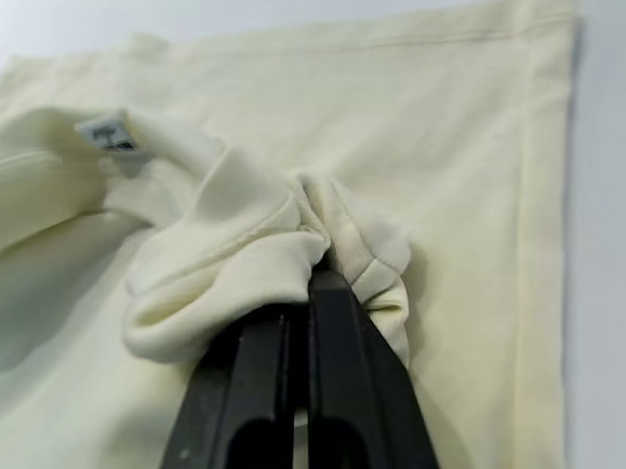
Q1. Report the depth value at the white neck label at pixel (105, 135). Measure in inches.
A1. 5.0

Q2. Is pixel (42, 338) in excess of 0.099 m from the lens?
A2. Yes

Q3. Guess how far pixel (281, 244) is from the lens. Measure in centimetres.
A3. 7.5

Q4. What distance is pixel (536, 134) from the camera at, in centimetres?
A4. 11.6

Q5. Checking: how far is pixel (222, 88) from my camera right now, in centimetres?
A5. 17.2

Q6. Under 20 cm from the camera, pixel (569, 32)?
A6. Yes

